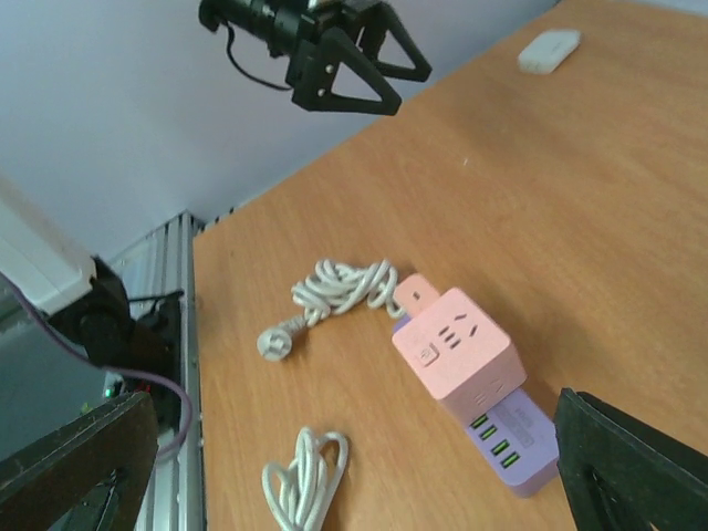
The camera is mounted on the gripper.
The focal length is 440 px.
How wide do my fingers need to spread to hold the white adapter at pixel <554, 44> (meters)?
0.074 m

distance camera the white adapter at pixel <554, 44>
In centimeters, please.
55.1 cm

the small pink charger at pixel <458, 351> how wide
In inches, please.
2.3 in

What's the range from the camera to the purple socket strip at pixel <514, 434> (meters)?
0.283 m

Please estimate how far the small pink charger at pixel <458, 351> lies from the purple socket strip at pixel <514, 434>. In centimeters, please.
7.1 cm

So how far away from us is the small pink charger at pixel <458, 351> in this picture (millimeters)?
272 mm

